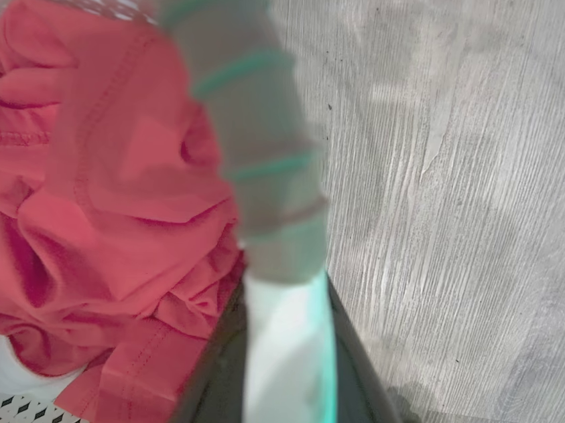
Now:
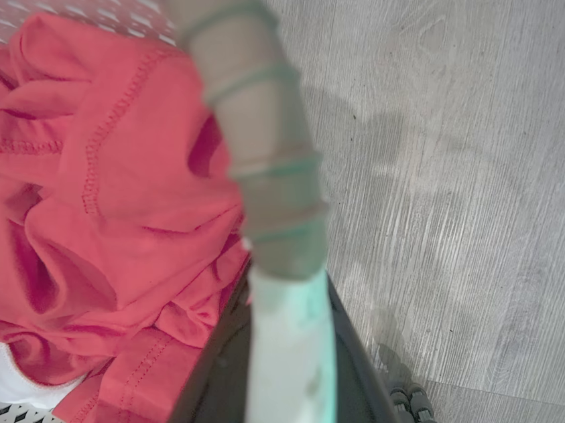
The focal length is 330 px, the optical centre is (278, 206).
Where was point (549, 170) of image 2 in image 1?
out of view
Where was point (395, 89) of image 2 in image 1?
[386, 65]
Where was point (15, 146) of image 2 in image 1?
moved
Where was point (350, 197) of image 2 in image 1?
[330, 213]
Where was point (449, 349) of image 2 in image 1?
[454, 380]
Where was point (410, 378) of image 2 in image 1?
[408, 409]
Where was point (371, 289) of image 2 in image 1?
[361, 319]
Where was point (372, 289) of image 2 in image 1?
[362, 319]
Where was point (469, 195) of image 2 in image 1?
[485, 205]
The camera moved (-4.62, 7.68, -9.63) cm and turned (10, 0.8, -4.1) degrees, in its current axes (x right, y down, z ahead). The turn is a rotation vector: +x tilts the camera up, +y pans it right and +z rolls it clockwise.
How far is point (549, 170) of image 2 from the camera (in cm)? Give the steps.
Match in image 1: out of view, so can't triangulate
Depth ≈ 36.9 cm
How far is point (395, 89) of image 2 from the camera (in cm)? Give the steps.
Match in image 1: (386, 65)
Lens distortion: small
Without the rotation = (386, 65) rotated by (-10, -0.8, 4.1) degrees = (383, 137)
Disparity in y = 137 − 89 = 48 px
Pixels from centre = 137 − 206 = -69 px
Depth = (focal length × move down − pixels from centre × move ahead) ÷ disparity = (330 × 7.68 − (-69) × (-9.63)) ÷ 48 = (2534.4 − 664.47) ÷ 48 = 1869.93 ÷ 48 = 39.0 cm
